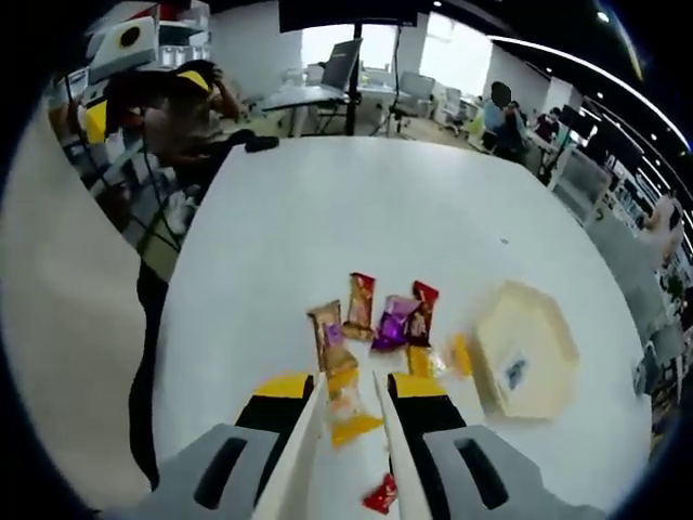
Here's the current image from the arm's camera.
For this image, determine the depth of the white table located at (326, 206). [m] Leave out the unit.
0.390
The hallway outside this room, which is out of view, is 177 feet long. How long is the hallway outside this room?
177 feet
The white table located at (326, 206) is how far from the yellow-orange packet located at (349, 414)? [m] Leave out the unit.
0.323
camera to the beige shallow container located at (520, 352) distance pls
[m] Leave out the unit.
0.236
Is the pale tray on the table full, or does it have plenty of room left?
The tray is nearly empty, with just a small item inside.
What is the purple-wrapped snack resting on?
The purple-wrapped snack is resting on the white table.
the depth at the yellow-orange packet located at (349, 414)? [m] Leave out the unit.
0.181
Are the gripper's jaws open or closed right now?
The gripper is open, with a gap between its jaws.
